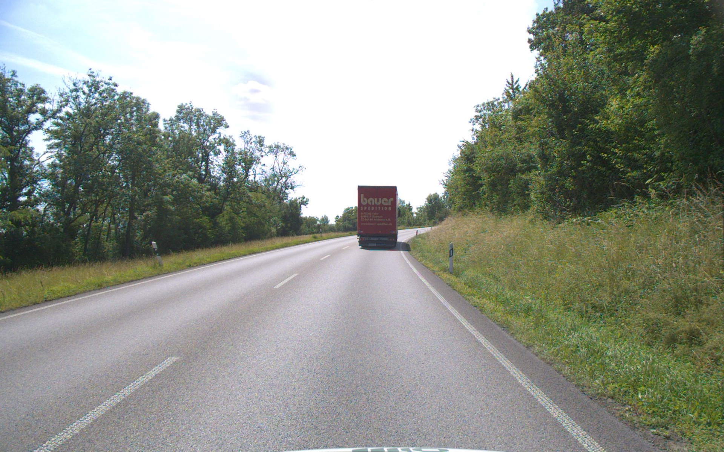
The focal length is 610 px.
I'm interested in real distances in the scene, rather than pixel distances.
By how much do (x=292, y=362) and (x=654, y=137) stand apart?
471 inches

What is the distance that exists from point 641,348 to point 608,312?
303cm

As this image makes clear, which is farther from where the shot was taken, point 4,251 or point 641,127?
point 4,251

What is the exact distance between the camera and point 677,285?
8780 mm

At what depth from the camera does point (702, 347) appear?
7.57 m

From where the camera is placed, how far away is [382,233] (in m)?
39.2

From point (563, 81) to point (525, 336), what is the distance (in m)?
12.0

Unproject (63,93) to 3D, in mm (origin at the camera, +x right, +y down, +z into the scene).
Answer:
(-24636, -9937, 49196)

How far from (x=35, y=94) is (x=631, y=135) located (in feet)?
150

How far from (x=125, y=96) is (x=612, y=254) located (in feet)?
153

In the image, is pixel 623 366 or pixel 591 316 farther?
pixel 591 316

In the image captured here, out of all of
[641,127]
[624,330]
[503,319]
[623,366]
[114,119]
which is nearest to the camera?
[623,366]

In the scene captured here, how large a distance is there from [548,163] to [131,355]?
60.3 ft

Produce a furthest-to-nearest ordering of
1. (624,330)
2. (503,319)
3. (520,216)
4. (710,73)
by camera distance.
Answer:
(520,216) → (710,73) → (503,319) → (624,330)

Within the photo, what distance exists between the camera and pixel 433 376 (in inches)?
242

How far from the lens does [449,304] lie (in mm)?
11919

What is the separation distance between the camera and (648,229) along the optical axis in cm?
1199

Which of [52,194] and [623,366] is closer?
[623,366]

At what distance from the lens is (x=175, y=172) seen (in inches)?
2593

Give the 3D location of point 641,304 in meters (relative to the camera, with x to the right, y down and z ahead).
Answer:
(4.25, 1.22, 9.46)

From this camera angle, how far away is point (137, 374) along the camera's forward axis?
20.5 feet

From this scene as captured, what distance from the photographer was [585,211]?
18397 mm

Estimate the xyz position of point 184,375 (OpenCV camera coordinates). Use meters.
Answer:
(-1.89, 1.51, 6.30)
